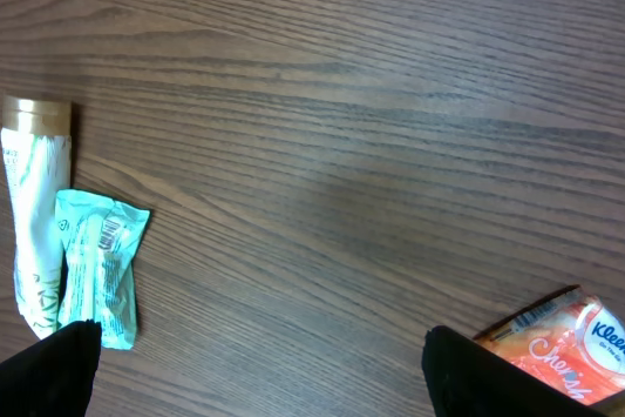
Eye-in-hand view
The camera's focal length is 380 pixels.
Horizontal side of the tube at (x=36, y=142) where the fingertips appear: right
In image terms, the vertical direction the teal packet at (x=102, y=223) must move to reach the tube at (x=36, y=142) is up.
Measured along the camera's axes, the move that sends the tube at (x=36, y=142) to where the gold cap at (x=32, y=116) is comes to 2 millimeters left, 19 millimeters up and 3 millimeters back.
